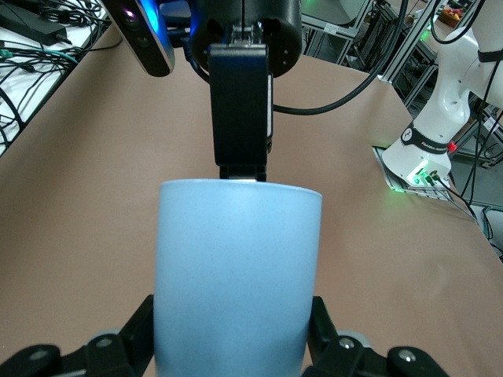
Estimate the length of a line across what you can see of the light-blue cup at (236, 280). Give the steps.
Actual size: about 6.7 cm
Edge pixels: (156, 276), (313, 284)
Size in pixels = sqrt((313 - 156)^2 + (284 - 276)^2) = 157 px
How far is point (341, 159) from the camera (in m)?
0.899
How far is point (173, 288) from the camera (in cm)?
11.8
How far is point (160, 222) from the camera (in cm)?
12.9
